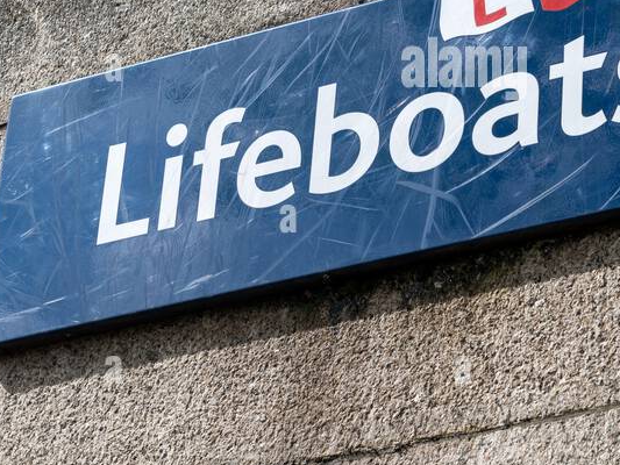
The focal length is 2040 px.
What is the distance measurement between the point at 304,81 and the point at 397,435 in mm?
874

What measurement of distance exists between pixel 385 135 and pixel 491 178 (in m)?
0.30

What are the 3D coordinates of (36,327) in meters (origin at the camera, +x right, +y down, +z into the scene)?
(-0.62, 0.22, 4.75)

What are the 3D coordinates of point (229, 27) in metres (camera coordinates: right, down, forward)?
(-0.19, -0.49, 4.90)

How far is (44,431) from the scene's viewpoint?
15.4ft

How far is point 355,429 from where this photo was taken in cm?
426

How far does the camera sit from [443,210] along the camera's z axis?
14.0 ft

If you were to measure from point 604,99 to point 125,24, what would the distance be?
1.46m

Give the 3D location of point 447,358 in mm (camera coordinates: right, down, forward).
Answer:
(282, 259, 4202)

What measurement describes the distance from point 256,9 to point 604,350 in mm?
1349

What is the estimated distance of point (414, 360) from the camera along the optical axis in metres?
4.24

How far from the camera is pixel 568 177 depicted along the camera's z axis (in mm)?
4105

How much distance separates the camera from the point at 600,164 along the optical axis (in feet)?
13.4

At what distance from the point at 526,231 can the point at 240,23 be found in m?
1.07

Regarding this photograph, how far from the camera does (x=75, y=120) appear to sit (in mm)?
4955

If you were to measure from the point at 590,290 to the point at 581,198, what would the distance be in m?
0.19

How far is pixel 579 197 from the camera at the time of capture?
408 centimetres

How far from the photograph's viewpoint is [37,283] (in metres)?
4.80
